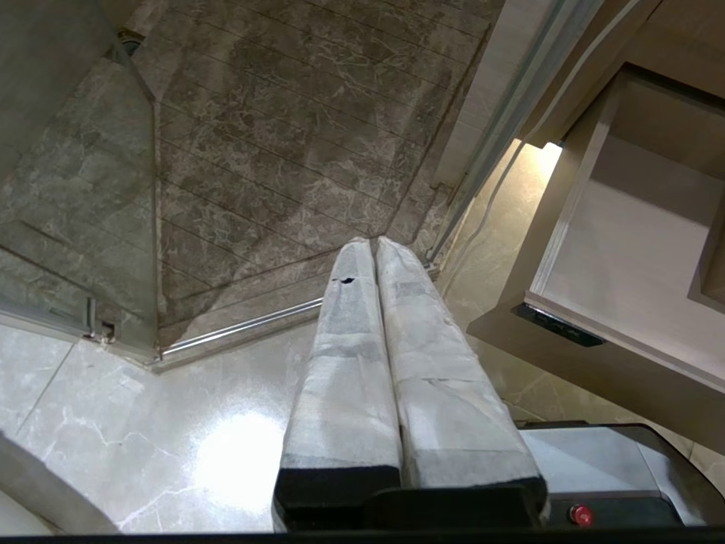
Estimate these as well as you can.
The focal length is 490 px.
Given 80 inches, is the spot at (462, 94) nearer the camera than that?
Yep.
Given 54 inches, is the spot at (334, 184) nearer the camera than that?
Yep.
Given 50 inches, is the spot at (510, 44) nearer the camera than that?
Yep.
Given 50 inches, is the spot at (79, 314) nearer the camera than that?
Yep.
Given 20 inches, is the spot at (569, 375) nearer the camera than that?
Nope.
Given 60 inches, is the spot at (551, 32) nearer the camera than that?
Yep.
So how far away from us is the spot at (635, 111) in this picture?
Around 30.2 inches.
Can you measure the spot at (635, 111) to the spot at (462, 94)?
17.3 inches
